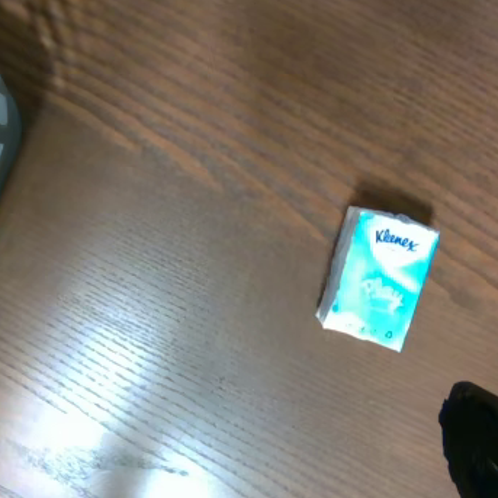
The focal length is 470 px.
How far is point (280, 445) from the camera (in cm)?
31.8
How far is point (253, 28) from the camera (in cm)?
29.1
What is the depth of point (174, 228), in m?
0.306
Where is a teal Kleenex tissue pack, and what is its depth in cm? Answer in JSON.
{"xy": [386, 244], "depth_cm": 27.2}
